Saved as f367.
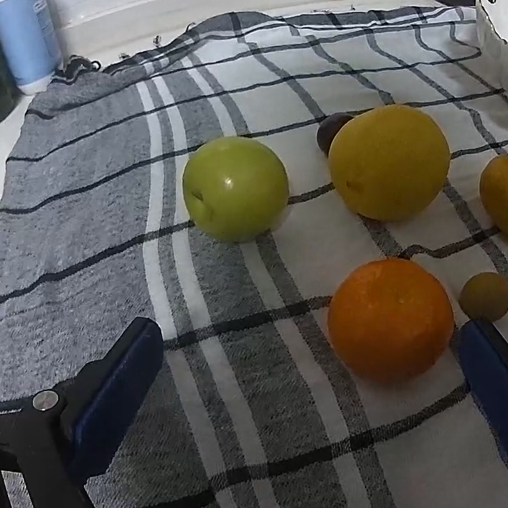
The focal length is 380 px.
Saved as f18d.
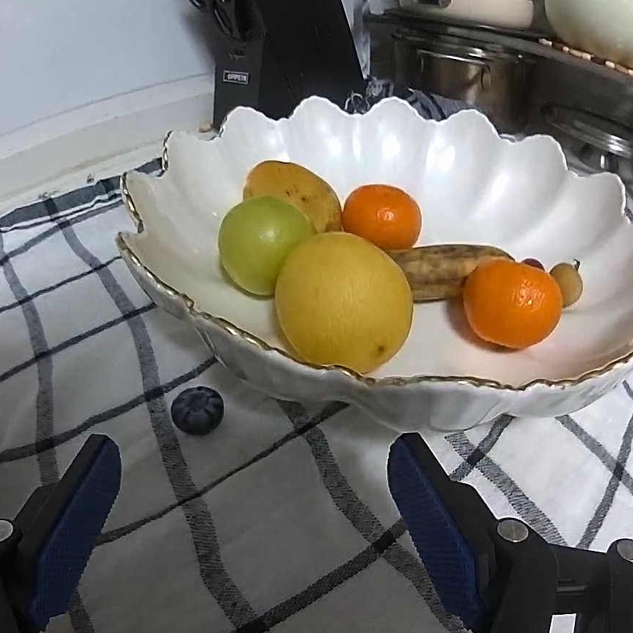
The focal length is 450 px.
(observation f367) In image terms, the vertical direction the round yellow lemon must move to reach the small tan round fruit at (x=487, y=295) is down.
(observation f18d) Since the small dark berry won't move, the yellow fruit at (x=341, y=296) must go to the left in the image to meet it.
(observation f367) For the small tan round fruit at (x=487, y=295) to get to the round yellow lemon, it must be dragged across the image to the left.
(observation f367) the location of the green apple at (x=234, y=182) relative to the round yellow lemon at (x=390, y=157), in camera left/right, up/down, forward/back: 6.5 centimetres left, 1.1 centimetres down and 0.5 centimetres back
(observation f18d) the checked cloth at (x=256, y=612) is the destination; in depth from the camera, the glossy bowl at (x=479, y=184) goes closer
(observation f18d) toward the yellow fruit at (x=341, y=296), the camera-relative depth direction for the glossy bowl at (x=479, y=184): closer
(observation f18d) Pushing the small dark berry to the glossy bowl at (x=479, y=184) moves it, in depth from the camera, farther
